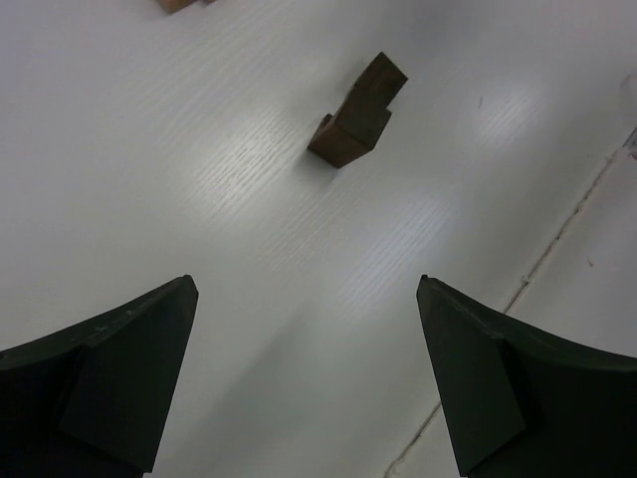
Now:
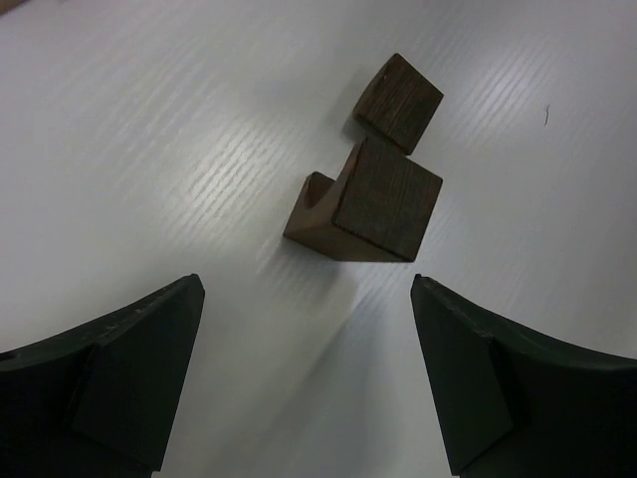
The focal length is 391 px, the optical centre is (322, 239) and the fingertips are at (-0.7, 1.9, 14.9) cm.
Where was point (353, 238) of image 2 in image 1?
[345, 134]
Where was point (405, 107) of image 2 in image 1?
[383, 83]
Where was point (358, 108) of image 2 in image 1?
[356, 80]
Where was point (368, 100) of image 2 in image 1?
[363, 76]
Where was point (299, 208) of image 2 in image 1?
[317, 131]
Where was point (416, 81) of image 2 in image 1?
[391, 68]
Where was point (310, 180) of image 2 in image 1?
[324, 118]
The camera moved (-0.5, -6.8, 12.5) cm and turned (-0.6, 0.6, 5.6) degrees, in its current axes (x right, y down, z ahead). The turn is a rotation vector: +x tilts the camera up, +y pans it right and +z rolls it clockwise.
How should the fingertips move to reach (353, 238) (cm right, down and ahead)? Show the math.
Same point in image 1: (345, 134)
Lens distortion: small
With the camera's turn undone = (345, 134) rotated by (0.6, -0.6, -5.6) degrees = (330, 128)
Disparity in y = 128 - 238 = -110 px
Pixels from centre = 128 - 239 = -111 px
Depth = (focal length * move down - pixels from centre * move ahead) / disparity = (391 * (-6.8) - (-111) * 12.5) / (-110) = (-2658.8 - (-1387.5)) / (-110) = -1271.3 / (-110) = 11.6 cm
Right of the camera = (x - centre x) * depth / focal length = (353 - 322) * 11.6 / 391 = 0.9 cm
Down from the camera = (y - centre y) * depth / focal length = (238 - 239) * 11.6 / 391 = 0.0 cm
Offset = (right, down, depth) - fingertips = (0.9, 0.0, 11.6) - (-0.7, 1.9, 14.9) = (1.6, -1.9, -3.3) cm
If I closed now, would that point be between the fingertips? no
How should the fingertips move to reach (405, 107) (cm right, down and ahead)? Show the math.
Same point in image 1: (383, 83)
Lens distortion: small
With the camera's turn undone = (383, 83) rotated by (0.6, -0.6, -5.6) degrees = (363, 73)
Disparity in x = 363 - 405 = -42 px
Pixels from centre = 363 - 322 = 41 px
Depth = (focal length * move right - pixels from centre * move ahead) / disparity = (391 * (-0.5) - 41 * 12.5) / (-42) = (-195.5 - 512.5) / (-42) = -708 / (-42) = 16.9 cm
Right of the camera = (x - centre x) * depth / focal length = (405 - 322) * 16.9 / 391 = 3.6 cm
Down from the camera = (y - centre y) * depth / focal length = (107 - 239) * 16.9 / 391 = -5.7 cm
Offset = (right, down, depth) - fingertips = (3.6, -5.7, 16.9) - (-0.7, 1.9, 14.9) = (4.3, -7.6, 2.0) cm
If I closed now, would that point be between the fingertips? no
